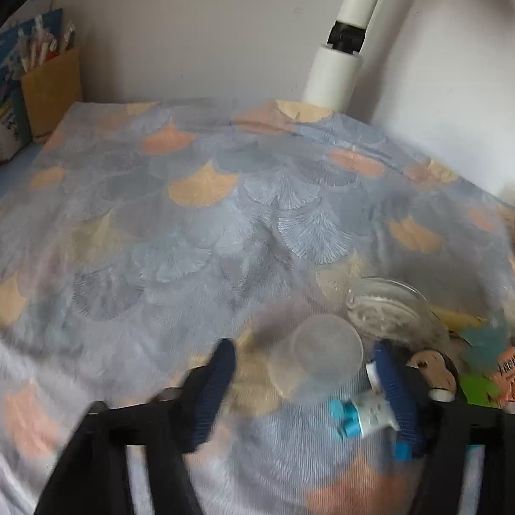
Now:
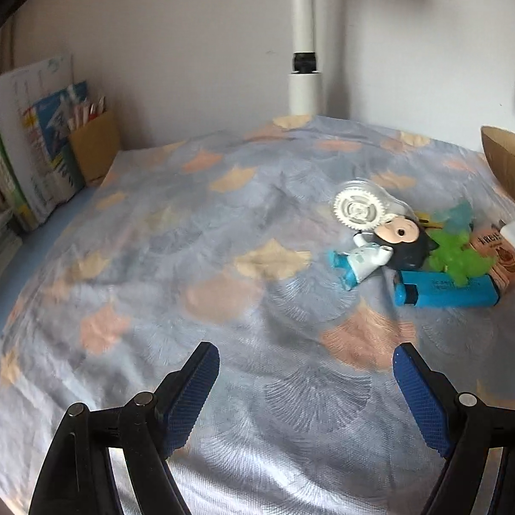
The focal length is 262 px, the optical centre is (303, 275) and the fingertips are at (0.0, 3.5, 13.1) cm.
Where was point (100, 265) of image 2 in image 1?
[16, 304]
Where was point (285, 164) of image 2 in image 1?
[282, 184]
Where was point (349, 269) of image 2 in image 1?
[355, 425]
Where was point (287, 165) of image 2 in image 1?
[285, 186]
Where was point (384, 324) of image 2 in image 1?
[377, 483]
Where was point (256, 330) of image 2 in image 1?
[225, 490]
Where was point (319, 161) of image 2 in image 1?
[330, 188]
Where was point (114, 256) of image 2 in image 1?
[31, 297]
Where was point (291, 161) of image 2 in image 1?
[291, 180]
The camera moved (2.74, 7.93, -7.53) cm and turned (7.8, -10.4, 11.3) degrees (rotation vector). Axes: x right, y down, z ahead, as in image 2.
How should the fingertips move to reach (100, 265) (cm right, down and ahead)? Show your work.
In image 1: (16, 304)
Lens distortion: too large to triangulate
Depth by eye: about 19.3 cm
Right of the camera: about -19.2 cm
Down from the camera: about -1.0 cm
From the fingertips = (right, down, depth) - fingertips = (-19.2, -1.0, 19.3) - (0.0, 3.5, 13.1) = (-19.2, -4.5, 6.2) cm
Between the fingers? no
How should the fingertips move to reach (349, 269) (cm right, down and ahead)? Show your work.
In image 1: (355, 425)
Lens distortion: too large to triangulate
Depth by eye: about 16.3 cm
Right of the camera = (x - centre x) * depth / focal length = (349 - 303) * 16.3 / 262 = 2.9 cm
Down from the camera = (y - centre y) * depth / focal length = (269 - 275) * 16.3 / 262 = -0.4 cm
From the fingertips = (right, down, depth) - fingertips = (2.9, -0.4, 16.3) - (0.0, 3.5, 13.1) = (2.9, -3.9, 3.2) cm
Between the fingers? no
